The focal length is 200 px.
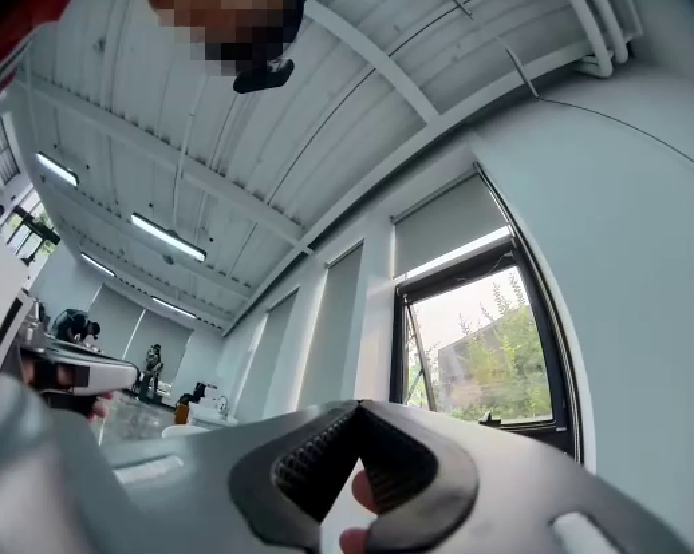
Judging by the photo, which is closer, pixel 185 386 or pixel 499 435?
pixel 499 435

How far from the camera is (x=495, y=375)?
2.542 ft

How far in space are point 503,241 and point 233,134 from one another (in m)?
2.09

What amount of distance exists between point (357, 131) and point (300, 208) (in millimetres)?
921

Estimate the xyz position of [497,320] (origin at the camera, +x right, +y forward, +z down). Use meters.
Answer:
(0.736, 0.831, 0.197)

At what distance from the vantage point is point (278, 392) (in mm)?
1361

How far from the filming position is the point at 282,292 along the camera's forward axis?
279.2 cm

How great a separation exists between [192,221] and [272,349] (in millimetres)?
1974

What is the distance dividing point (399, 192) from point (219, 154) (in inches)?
65.57

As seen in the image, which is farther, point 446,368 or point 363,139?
point 363,139

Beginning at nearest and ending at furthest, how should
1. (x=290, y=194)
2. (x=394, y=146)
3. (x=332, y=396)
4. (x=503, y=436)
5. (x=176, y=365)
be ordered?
1. (x=503, y=436)
2. (x=332, y=396)
3. (x=394, y=146)
4. (x=290, y=194)
5. (x=176, y=365)

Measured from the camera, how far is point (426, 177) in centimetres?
126.5

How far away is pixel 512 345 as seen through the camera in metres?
0.75

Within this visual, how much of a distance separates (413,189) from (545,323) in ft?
3.80

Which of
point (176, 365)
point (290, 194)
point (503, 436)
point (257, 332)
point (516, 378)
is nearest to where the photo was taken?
point (503, 436)

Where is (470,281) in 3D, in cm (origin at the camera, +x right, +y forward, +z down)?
(64.1, 95.2, 1.2)

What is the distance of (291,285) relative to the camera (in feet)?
8.42

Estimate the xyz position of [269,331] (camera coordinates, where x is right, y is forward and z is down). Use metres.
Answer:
(-1.122, 2.787, 0.765)

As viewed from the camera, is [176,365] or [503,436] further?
[176,365]

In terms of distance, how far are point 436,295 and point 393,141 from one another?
118.7cm

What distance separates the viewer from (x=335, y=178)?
172.8 cm

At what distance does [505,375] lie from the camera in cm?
73.8

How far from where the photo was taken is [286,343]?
167.5 cm
